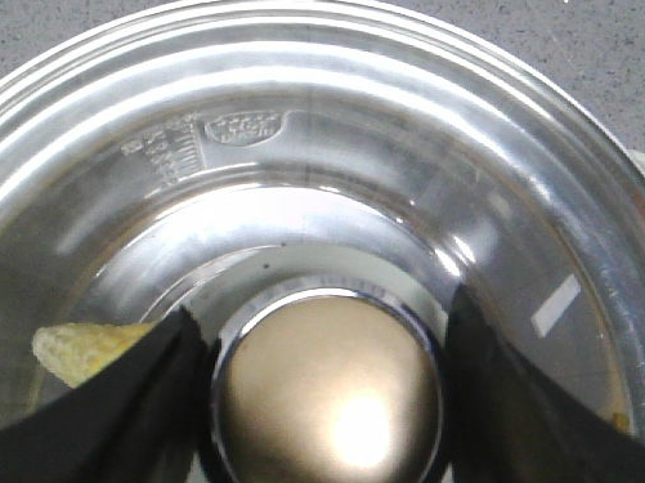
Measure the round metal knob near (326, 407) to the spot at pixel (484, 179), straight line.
The distance is about 12.9 centimeters.
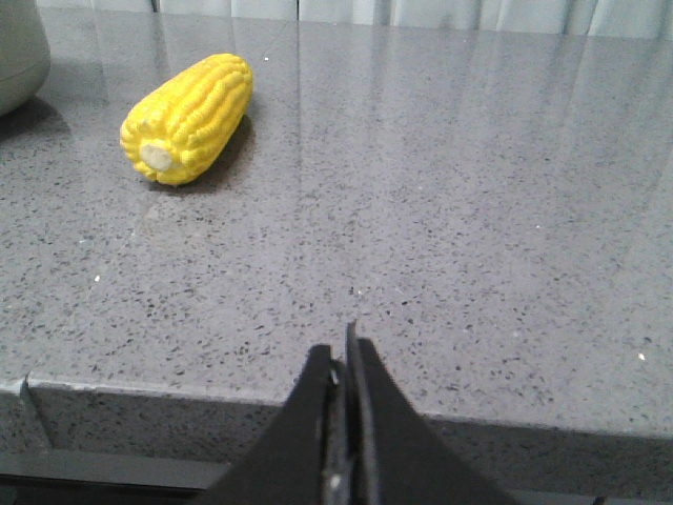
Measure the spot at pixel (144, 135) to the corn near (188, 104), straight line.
The distance is about 3.1 centimeters.
